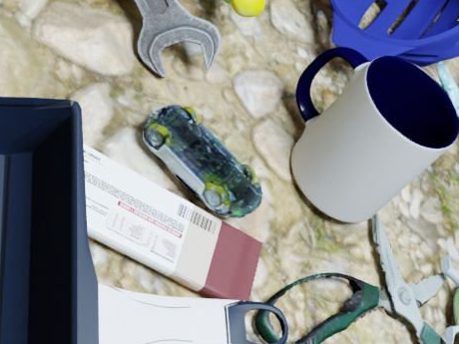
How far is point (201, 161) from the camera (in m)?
0.570
